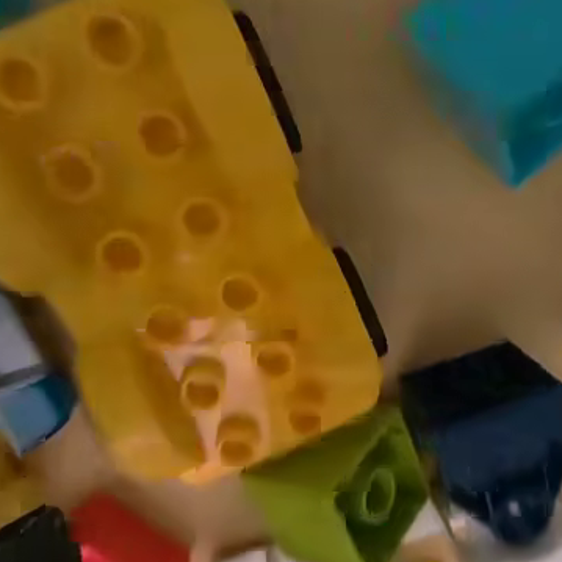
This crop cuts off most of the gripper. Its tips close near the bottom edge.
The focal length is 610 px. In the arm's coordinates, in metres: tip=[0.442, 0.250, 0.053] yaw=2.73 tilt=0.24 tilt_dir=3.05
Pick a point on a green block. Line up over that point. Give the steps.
Green block: pixel (349, 497)
Spot straight below the gripper: (316, 407)
Error right in the image ≈ 0.007 m
Error up in the image ≈ -0.026 m
Image right, in the arm's axes = (cos(yaw), sin(yaw)) = (cos(2.73), sin(2.73)) = (-0.916, 0.400)
Image up, in the arm's axes = (-sin(yaw), cos(yaw)) = (-0.400, -0.916)
Move = error right · image right + error up · image up = 0.007 · (-0.916, 0.400) + (-0.026) · (-0.400, -0.916) = (0.004, 0.027) m
New position = tip + move = (0.442, 0.250) + (0.004, 0.027) = (0.446, 0.277) m
Distance to move = √(0.004² + 0.027²) = 0.027 m
Lined up to begin with (within 0.02 m)? 0.027 ≥ 0.02, so no
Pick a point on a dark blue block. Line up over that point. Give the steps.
Dark blue block: pixel (490, 429)
Spot straight below the gripper: (316, 407)
Error right in the image ≈ 0.039 m
Error up in the image ≈ -0.008 m
Image right, in the arm's axes = (cos(yaw), sin(yaw)) = (cos(2.73), sin(2.73)) = (-0.916, 0.400)
Image up, in the arm's axes = (-sin(yaw), cos(yaw)) = (-0.400, -0.916)
Move = error right · image right + error up · image up = 0.039 · (-0.916, 0.400) + (-0.008) · (-0.400, -0.916) = (-0.033, 0.023) m
New position = tip + move = (0.442, 0.250) + (-0.033, 0.023) = (0.409, 0.273) m
Distance to move = √((-0.033)² + 0.023²) = 0.040 m
Lined up to begin with (within 0.02 m)? 0.040 ≥ 0.02, so no
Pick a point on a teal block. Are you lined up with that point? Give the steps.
Teal block: pixel (531, 50)
Spot straight below the gripper: (316, 407)
Error right in the image ≈ 0.046 m
Error up in the image ≈ 0.072 m
Image right, in the arm's axes = (cos(yaw), sin(yaw)) = (cos(2.73), sin(2.73)) = (-0.916, 0.400)
Image up, in the arm's axes = (-sin(yaw), cos(yaw)) = (-0.400, -0.916)
Move = error right · image right + error up · image up = 0.046 · (-0.916, 0.400) + 0.072 · (-0.400, -0.916) = (-0.071, -0.048) m
New position = tip + move = (0.442, 0.250) + (-0.071, -0.048) = (0.371, 0.202) m
Distance to move = √((-0.071)² + (-0.048)²) = 0.086 m
Lined up (within 0.02 m)? 0.086 ≥ 0.02, so no
